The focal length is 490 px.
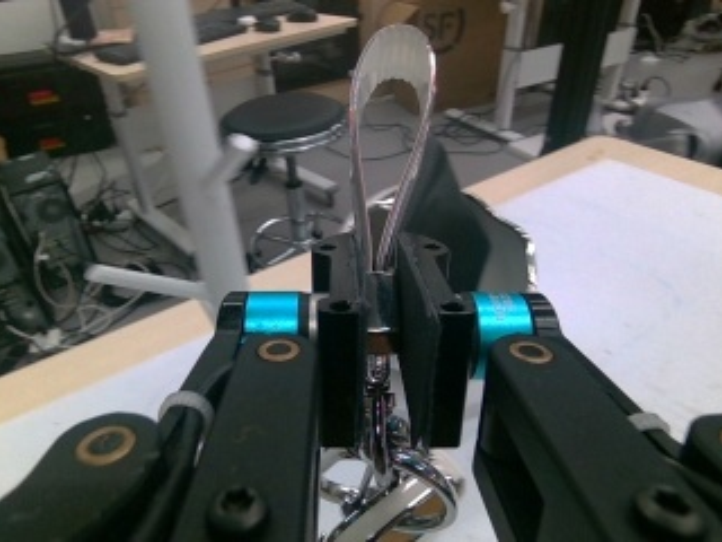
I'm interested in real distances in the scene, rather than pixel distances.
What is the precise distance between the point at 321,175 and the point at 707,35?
104.46 inches

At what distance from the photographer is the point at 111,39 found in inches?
54.33

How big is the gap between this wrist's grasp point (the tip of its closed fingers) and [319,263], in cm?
1.6

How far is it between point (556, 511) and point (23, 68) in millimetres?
2719

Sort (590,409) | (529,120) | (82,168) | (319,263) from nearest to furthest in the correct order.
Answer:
(590,409), (319,263), (82,168), (529,120)

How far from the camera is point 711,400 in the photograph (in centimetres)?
33.2

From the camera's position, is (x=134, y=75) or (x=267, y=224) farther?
(x=267, y=224)

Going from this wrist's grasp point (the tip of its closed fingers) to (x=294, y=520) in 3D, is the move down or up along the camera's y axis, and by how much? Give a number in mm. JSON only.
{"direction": "down", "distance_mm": 16}

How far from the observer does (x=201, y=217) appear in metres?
0.194

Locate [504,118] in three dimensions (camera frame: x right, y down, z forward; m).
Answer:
(0.655, -0.701, 2.292)

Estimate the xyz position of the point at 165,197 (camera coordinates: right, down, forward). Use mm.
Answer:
(-804, -302, 1968)

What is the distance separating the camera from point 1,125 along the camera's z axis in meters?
2.164

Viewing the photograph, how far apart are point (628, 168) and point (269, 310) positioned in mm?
640

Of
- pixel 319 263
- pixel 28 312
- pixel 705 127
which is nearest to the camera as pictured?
pixel 319 263

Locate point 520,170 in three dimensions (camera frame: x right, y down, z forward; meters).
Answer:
(0.207, -0.132, 0.654)

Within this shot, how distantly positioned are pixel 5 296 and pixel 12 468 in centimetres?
118.1

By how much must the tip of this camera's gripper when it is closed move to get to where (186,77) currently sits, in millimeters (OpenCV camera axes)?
(-63, -74, 50)

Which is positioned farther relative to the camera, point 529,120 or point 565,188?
point 529,120

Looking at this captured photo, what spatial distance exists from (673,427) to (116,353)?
1.331 feet

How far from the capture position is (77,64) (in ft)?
4.152

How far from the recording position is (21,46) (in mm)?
2232

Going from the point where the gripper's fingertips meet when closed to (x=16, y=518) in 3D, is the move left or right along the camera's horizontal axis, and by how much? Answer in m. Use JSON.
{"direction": "left", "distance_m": 0.036}

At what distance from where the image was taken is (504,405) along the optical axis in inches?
2.78

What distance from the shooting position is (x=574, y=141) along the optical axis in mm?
1385

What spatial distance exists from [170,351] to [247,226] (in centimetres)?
142.7

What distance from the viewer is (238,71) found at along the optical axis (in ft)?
6.070

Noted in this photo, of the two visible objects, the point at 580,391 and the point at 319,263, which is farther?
the point at 319,263
